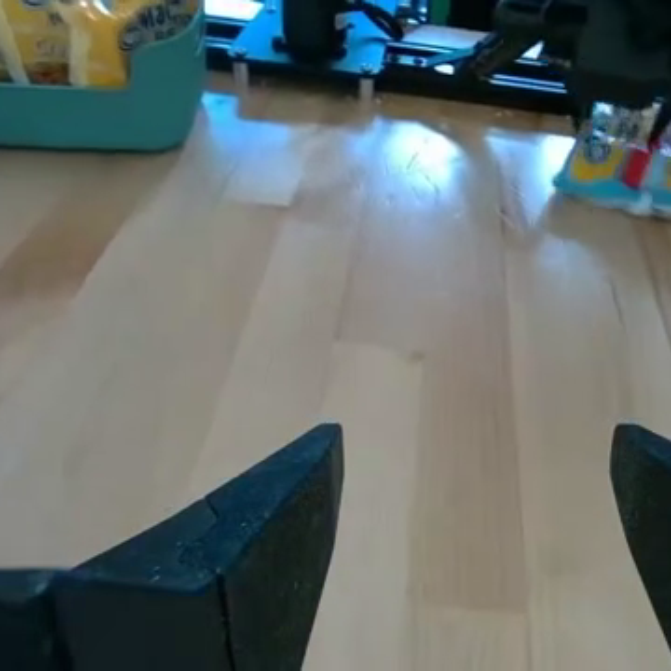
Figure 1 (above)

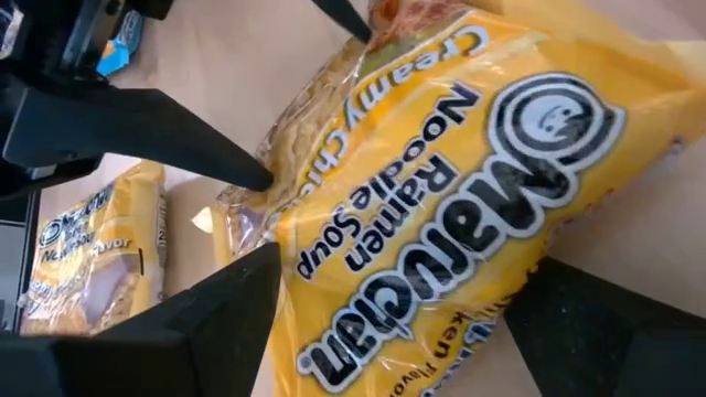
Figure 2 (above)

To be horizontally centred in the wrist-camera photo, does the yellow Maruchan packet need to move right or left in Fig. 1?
right
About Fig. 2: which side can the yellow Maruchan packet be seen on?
right
